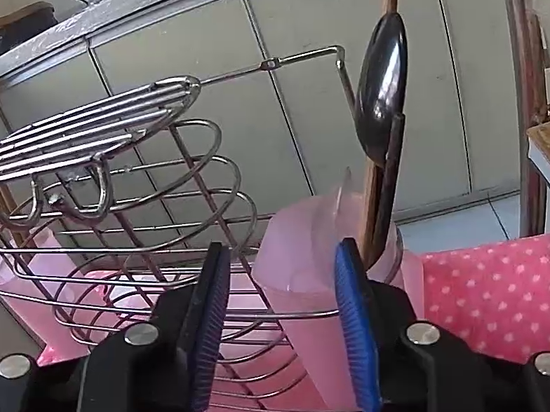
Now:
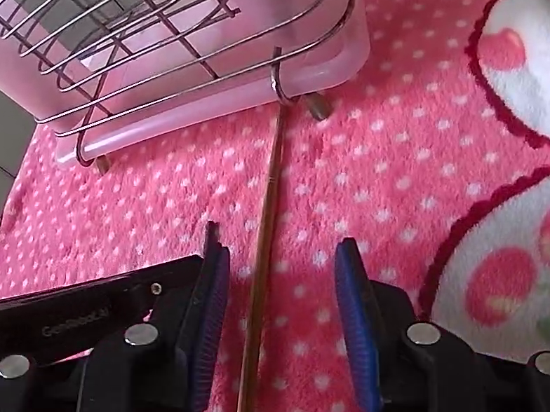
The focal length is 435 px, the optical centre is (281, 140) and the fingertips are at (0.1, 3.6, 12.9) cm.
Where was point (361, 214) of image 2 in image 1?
out of view
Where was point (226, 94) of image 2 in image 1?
out of view
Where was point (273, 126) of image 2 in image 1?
out of view
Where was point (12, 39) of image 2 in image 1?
[53, 307]
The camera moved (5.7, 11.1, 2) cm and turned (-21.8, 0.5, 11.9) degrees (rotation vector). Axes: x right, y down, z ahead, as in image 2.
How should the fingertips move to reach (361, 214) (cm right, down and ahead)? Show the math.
Same point in image 1: out of view, so can't triangulate
Depth by eye ≈ 20.3 cm
Right of the camera = (x - centre x) * depth / focal length = (361 - 281) * 20.3 / 435 = 3.7 cm
Down from the camera = (y - centre y) * depth / focal length = (214 - 140) * 20.3 / 435 = 3.5 cm
Offset = (right, down, depth) - fingertips = (3.7, 3.5, 20.3) - (0.1, 3.6, 12.9) = (3.6, -0.1, 7.4) cm
Would the fingertips close on that exact spot? no
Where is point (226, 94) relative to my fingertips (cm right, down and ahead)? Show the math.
Same point in image 1: out of view, so can't triangulate
Depth by eye ≈ 24.9 cm
Right of the camera = (x - centre x) * depth / focal length = (226 - 281) * 24.9 / 435 = -3.1 cm
Down from the camera = (y - centre y) * depth / focal length = (94 - 140) * 24.9 / 435 = -2.6 cm
Offset = (right, down, depth) - fingertips = (-3.1, -2.6, 24.9) - (0.1, 3.6, 12.9) = (-3.2, -6.2, 12.0) cm
Would the fingertips close on that exact spot? no
